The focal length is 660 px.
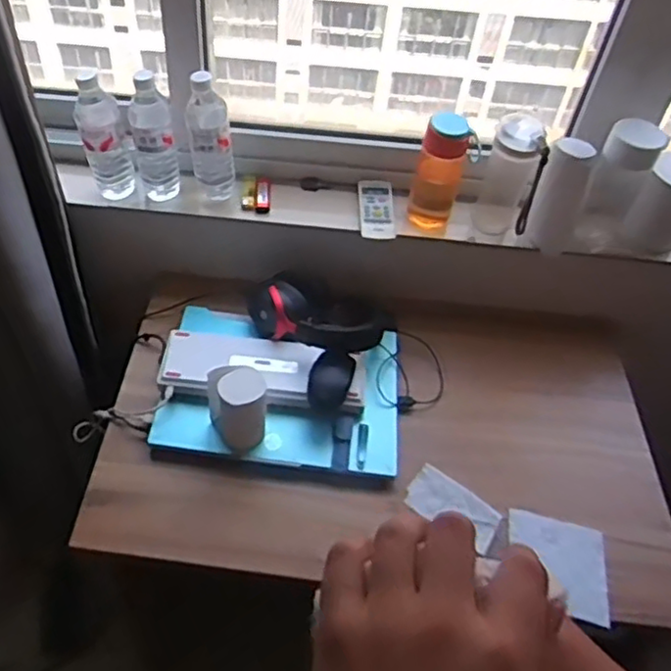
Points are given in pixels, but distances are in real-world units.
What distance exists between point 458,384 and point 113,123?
692 mm

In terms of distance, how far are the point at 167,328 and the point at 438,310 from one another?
45.9 cm

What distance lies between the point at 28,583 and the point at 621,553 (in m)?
1.121

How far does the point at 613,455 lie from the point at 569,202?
39.5cm

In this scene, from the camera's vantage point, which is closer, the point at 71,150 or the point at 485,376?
the point at 71,150

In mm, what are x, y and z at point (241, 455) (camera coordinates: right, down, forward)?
(-135, 162, 961)

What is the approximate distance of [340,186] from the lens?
3.683 ft

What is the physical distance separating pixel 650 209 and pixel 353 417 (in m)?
0.571

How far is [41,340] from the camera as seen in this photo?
1078 mm

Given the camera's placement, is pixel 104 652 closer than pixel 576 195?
No

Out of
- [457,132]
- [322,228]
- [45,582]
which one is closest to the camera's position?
[457,132]

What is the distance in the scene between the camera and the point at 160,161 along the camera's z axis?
1.047m

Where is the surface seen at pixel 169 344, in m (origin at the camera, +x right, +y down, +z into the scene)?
(-0.264, 0.010, 1.042)

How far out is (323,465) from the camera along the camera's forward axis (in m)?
0.976

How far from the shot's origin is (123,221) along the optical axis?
112.0 cm

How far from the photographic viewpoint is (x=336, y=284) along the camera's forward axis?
1111mm

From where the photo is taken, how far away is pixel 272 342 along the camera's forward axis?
1.047 metres

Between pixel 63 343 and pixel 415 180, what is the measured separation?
66.4cm

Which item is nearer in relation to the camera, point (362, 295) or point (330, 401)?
point (330, 401)

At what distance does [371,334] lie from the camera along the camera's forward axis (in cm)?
107.6

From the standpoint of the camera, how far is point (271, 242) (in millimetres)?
1091

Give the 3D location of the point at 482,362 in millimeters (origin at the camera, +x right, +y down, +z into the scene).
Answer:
(239, 36, 1132)

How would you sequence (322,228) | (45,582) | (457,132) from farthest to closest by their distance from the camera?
1. (45,582)
2. (322,228)
3. (457,132)
